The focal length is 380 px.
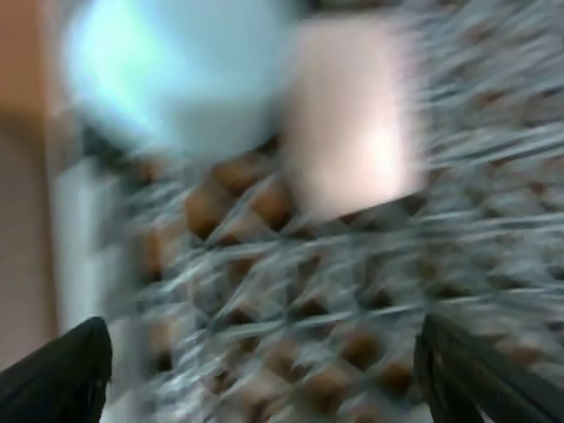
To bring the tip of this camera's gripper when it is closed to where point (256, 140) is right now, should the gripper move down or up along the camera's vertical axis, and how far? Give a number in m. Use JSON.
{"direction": "up", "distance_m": 0.074}

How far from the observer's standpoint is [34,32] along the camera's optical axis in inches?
10.64

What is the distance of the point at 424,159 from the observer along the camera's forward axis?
1.012 feet

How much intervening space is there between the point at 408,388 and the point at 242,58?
25.8 cm

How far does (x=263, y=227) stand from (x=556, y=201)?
24.2cm

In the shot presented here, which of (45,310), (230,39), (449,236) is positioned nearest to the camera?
(230,39)

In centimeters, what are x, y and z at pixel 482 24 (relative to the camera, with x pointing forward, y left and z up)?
(32.4, -16.5, 15.5)

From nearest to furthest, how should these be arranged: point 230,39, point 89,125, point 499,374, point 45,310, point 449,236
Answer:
point 499,374 → point 230,39 → point 89,125 → point 45,310 → point 449,236

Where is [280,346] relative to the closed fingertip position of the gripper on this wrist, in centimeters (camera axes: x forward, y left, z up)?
(18.0, -0.5, -6.2)

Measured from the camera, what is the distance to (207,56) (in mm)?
186

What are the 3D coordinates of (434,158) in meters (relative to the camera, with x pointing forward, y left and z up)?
(0.310, -0.120, 0.042)

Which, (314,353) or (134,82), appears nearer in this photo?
(134,82)

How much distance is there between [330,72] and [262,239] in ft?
0.429

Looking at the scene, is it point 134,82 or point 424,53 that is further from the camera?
point 424,53

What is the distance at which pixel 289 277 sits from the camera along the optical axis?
0.280m

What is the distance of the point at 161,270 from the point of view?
0.877 ft

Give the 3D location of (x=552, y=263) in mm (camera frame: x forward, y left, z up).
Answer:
(319, -217, -42)

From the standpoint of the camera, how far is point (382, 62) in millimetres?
189

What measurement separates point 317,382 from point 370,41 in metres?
0.227

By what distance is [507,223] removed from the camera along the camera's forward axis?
1.034ft

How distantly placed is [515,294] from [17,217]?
1.244 feet

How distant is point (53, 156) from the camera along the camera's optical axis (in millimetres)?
263

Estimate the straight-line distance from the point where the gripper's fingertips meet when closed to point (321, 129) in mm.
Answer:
128

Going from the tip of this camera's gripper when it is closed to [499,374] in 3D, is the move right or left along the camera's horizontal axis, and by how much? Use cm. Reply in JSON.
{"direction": "right", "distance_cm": 4.4}

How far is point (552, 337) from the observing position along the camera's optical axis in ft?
1.030

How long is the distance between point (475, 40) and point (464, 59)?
0.019m
